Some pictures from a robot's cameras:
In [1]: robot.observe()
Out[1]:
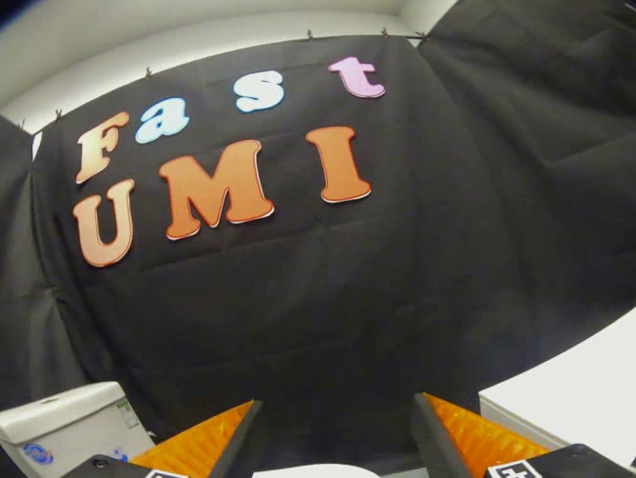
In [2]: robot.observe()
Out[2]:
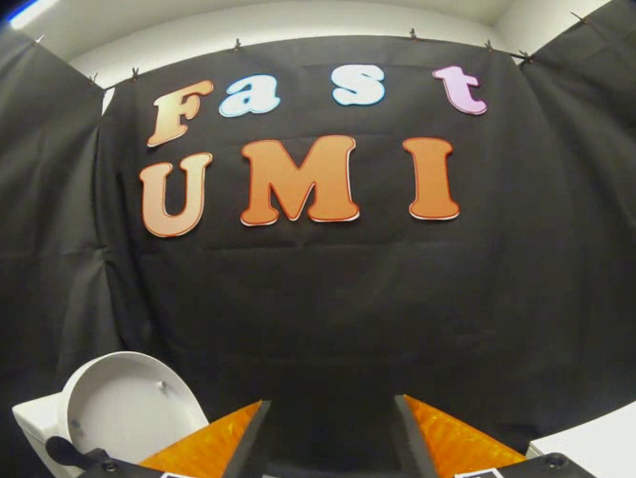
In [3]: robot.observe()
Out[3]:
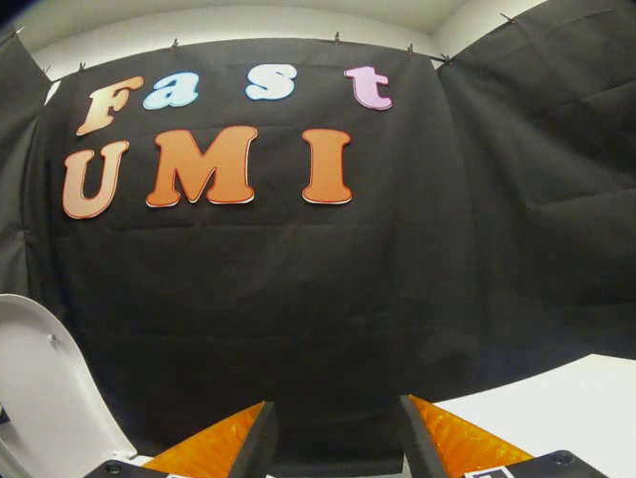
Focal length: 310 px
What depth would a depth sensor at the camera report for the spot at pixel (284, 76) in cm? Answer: Roughly 119.4 cm.
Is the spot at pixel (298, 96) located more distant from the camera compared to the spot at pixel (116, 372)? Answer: Yes
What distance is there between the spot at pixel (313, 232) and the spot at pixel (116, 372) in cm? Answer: The distance is about 99.3 cm.
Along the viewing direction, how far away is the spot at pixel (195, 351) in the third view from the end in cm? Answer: Estimated at 99.5 cm.
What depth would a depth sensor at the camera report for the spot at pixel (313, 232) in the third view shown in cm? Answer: Approximately 107.6 cm.
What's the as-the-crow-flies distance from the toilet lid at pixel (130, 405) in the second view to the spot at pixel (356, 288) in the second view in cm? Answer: ~76.5 cm
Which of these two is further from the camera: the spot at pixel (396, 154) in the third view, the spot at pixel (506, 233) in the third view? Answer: The spot at pixel (396, 154) in the third view is deeper.
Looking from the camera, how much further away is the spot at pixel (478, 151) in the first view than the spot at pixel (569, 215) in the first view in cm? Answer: Depth difference is 28.2 cm.
